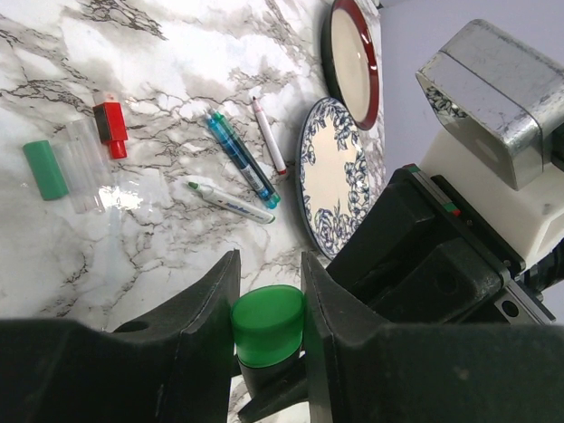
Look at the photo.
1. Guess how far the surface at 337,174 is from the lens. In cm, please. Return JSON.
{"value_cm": 49.9}
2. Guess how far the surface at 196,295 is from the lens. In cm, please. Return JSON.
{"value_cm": 9.7}
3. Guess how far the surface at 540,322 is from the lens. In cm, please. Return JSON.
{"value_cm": 11.8}
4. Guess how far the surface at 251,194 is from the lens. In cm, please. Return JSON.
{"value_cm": 34.8}
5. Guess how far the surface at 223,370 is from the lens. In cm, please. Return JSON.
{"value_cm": 9.7}
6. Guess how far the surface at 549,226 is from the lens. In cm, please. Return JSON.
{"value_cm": 11.8}
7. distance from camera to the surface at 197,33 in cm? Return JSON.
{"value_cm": 29.8}
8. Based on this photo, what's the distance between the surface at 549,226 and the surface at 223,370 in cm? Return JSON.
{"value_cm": 11.6}
